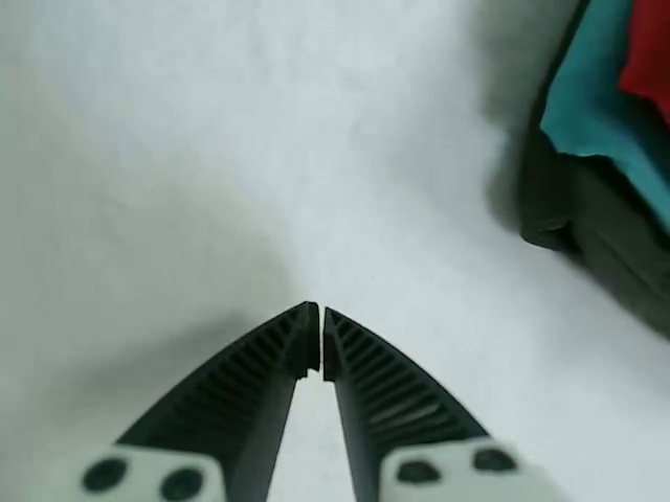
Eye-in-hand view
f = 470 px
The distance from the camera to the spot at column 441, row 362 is 6.1 inches.
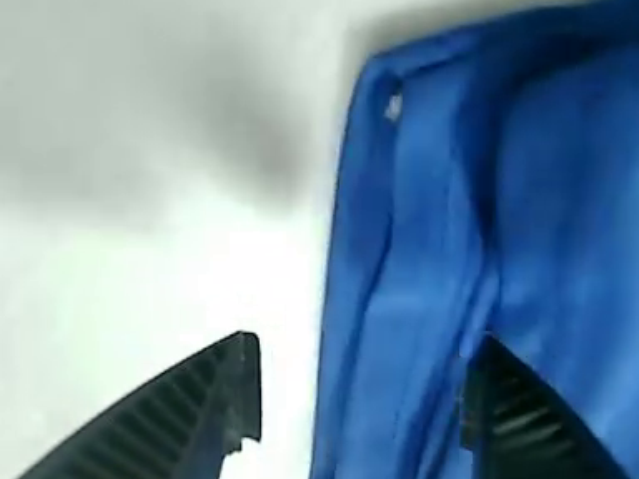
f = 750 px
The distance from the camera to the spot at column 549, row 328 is 5.8 inches.
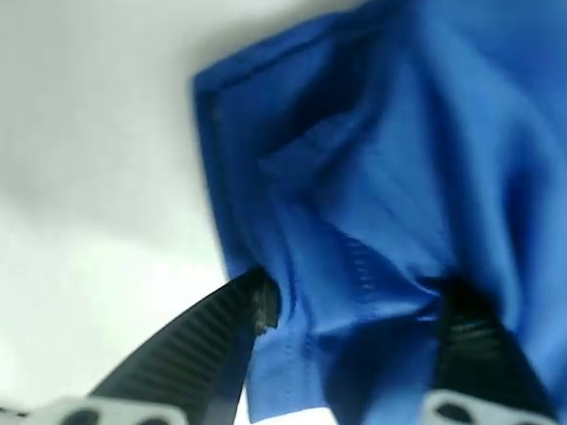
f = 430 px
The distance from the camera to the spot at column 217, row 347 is 3.8 inches.
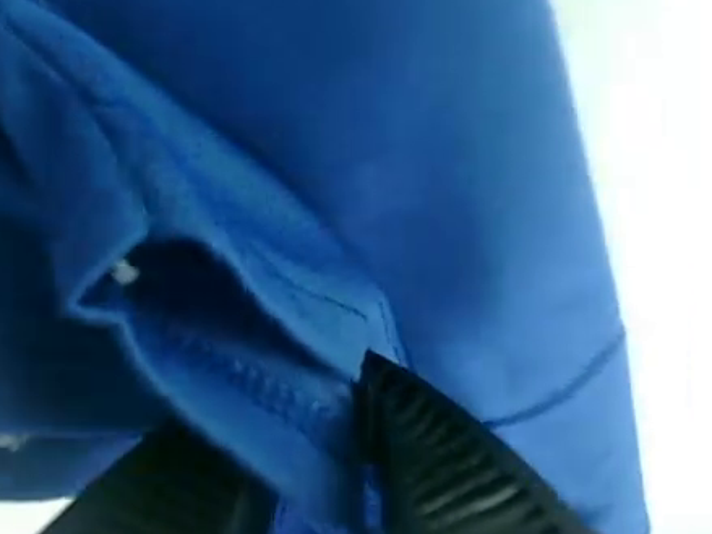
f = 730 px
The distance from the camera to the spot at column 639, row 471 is 6.2 inches.
